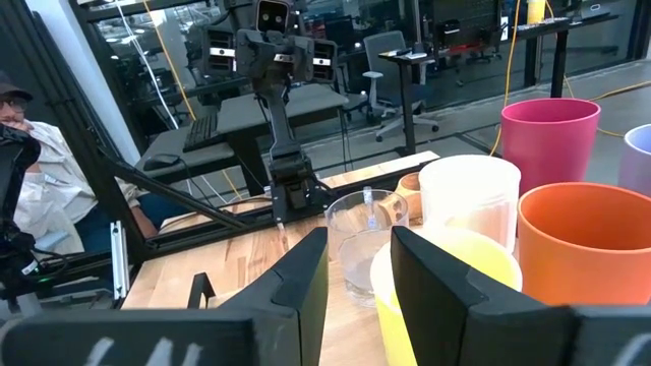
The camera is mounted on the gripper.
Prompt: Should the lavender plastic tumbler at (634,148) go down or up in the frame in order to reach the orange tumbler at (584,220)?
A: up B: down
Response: B

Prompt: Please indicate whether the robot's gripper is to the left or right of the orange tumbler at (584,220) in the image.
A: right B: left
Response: B

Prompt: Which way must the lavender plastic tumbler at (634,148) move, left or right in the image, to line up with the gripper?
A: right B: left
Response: B

